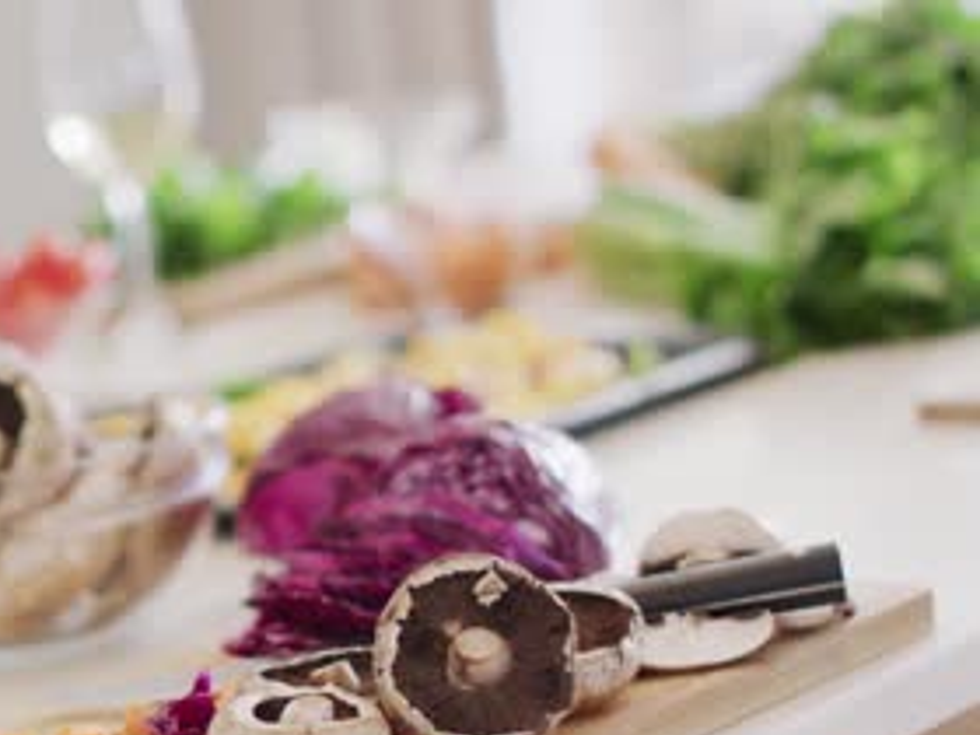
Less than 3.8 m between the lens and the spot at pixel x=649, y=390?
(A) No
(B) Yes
B

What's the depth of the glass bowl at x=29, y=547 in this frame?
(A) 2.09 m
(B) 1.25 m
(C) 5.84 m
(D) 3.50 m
A

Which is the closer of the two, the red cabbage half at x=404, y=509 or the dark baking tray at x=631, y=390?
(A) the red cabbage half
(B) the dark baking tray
A

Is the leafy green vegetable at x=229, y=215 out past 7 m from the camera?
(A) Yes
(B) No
B

